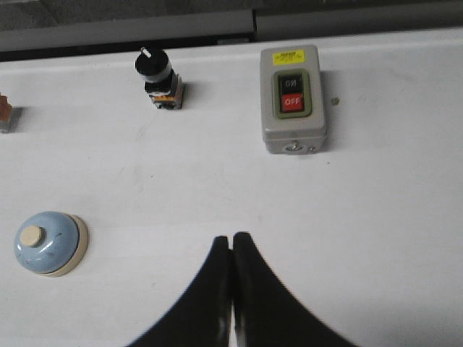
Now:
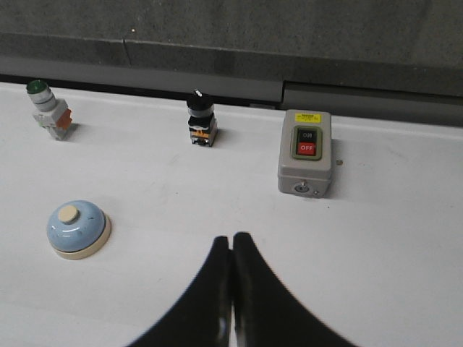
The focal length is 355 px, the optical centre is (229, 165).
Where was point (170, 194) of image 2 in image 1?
[145, 179]
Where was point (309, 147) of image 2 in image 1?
[296, 100]
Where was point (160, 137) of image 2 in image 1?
[119, 107]
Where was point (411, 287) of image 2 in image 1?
[429, 244]
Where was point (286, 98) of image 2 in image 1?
[260, 27]
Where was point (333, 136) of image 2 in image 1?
[323, 68]
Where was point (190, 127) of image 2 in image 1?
[149, 94]
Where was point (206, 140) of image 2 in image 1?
[172, 103]
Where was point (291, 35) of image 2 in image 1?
out of view
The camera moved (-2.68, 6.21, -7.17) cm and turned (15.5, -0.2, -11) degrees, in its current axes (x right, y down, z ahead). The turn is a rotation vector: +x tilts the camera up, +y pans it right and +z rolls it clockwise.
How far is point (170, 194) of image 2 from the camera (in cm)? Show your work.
In image 1: (145, 179)
Lens distortion: small
Without the rotation = (145, 179) rotated by (-15.5, 0.2, 11) degrees = (132, 261)
Disparity in y = 261 - 194 = 67 px
Pixels from centre = 261 - 165 = 96 px
Depth = (focal length * move down - pixels from centre * move ahead) / disparity = (355 * 6.21 - 96 * (-7.17)) / 67 = (2204.55 - (-688.32)) / 67 = 2892.87 / 67 = 43.2 cm
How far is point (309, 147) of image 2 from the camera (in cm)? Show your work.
In image 1: (296, 100)
Lens distortion: small
Without the rotation = (296, 100) rotated by (-15.5, 0.2, 11) degrees = (299, 210)
Disparity in y = 210 - 147 = 63 px
Pixels from centre = 210 - 165 = 45 px
Depth = (focal length * move down - pixels from centre * move ahead) / disparity = (355 * 6.21 - 45 * (-7.17)) / 63 = (2204.55 - (-322.65)) / 63 = 2527.2 / 63 = 40.1 cm
